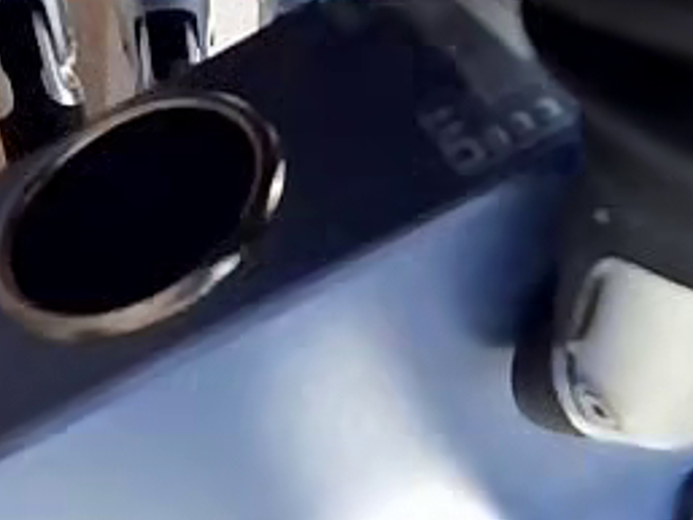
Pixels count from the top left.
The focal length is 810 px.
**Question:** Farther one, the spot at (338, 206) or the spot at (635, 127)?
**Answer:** The spot at (338, 206).

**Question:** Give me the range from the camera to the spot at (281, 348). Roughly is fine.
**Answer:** 10 cm.

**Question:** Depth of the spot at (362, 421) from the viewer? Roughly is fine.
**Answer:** 12 cm.

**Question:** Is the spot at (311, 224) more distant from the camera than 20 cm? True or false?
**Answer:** False.

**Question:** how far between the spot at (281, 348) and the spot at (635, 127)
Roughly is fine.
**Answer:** 5 cm.

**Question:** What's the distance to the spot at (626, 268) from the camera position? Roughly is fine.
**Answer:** 7 cm.

